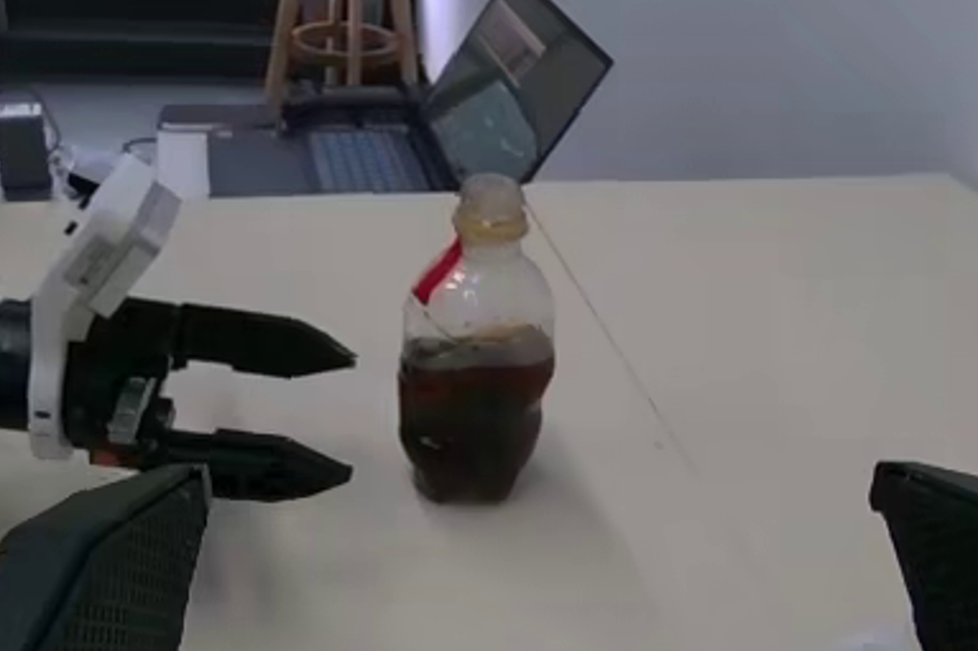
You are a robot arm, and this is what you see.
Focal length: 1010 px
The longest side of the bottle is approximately fourteen centimetres.
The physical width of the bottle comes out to six centimetres.
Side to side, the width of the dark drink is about six centimetres.
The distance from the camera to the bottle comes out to forty-one centimetres.
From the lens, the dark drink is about forty-two centimetres away.
